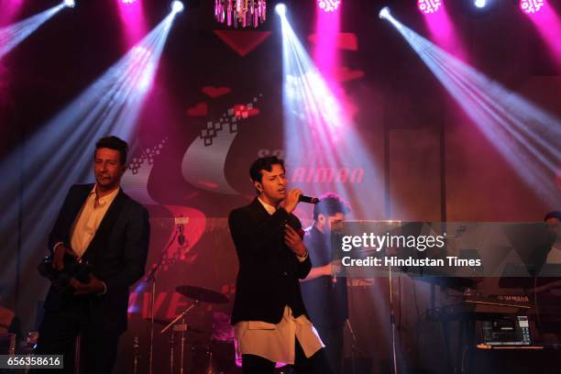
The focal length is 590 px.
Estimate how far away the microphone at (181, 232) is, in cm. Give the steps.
Edge pixels: (181, 216), (181, 245)
True span across the line of sight ≈ 37.4 cm
Span in pixels = 245 - 216 = 29 px
Depth = focal length · true span / span in pixels = 590 · 37.4 / 29 = 760.9 cm
